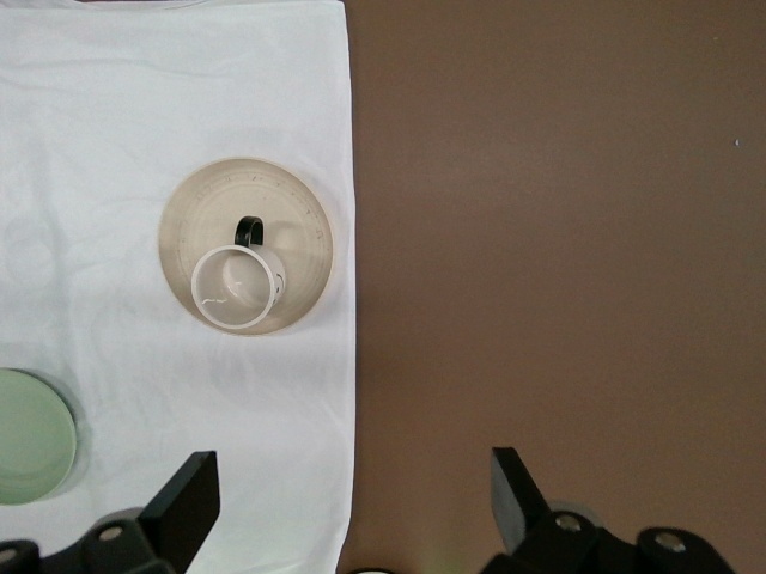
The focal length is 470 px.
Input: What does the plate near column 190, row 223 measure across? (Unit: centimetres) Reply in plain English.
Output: I'd put it at 22.9 centimeters.
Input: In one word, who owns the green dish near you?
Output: Unknown.
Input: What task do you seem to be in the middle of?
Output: I seem to be arranging dishes on a white cloth, perhaps setting a table.
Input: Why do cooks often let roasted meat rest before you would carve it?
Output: Resting helps the meat hold on to its juices when it is cut.
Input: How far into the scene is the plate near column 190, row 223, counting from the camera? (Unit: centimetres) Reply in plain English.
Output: That's 60.0 centimeters.
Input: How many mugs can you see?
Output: Just one mug.
